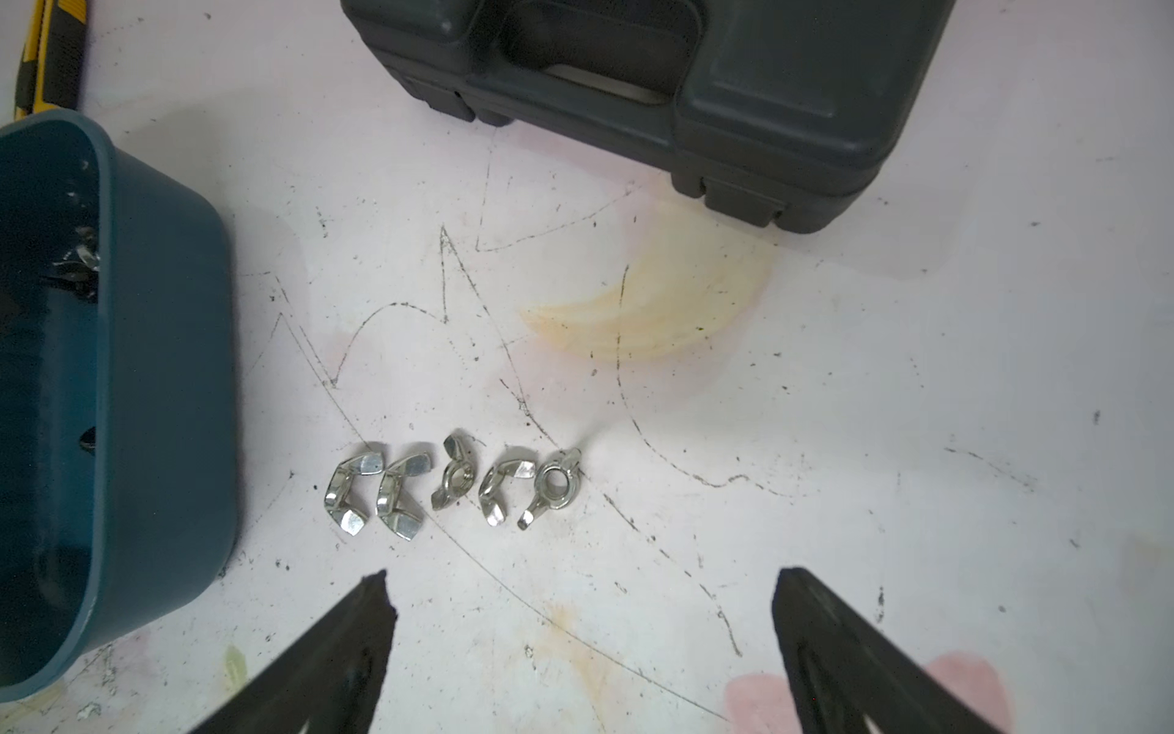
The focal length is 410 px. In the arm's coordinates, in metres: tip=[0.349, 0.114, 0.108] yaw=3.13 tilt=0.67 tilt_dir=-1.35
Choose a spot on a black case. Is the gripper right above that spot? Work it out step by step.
Black case: at (760, 98)
Going straight down, the gripper lands at: (621, 521)
Gap right in the image: about 0.053 m
Gap up in the image: about 0.134 m
Image right, in the arm's axes = (cos(yaw), sin(yaw)) = (cos(3.13), sin(3.13)) = (-1.000, 0.012)
Image up, in the arm's axes = (-sin(yaw), cos(yaw)) = (-0.012, -1.000)
Move = gap right * image right + gap up * image up = 0.053 * (-1.000, 0.012) + 0.134 * (-0.012, -1.000) = (-0.055, -0.133) m
New position = tip + move = (0.349, 0.114) + (-0.055, -0.133) = (0.294, -0.019) m
Distance to move = sqrt((-0.055)^2 + (-0.133)^2) = 0.144 m
Lined up (within 0.02 m)? 0.144 >= 0.02, so no
